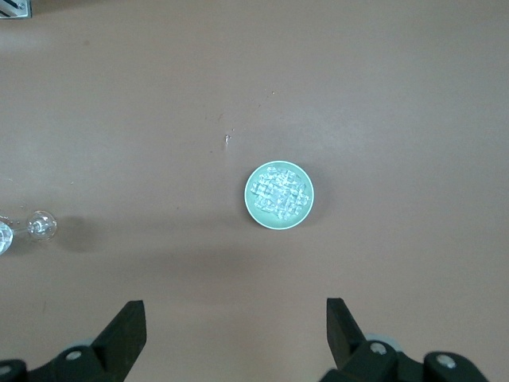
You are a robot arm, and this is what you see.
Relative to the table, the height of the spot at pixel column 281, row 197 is 0.025 metres.
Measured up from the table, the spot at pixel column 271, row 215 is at 0.026 metres.
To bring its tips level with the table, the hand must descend 0.495 metres.
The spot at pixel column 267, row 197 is 0.025 metres above the table.
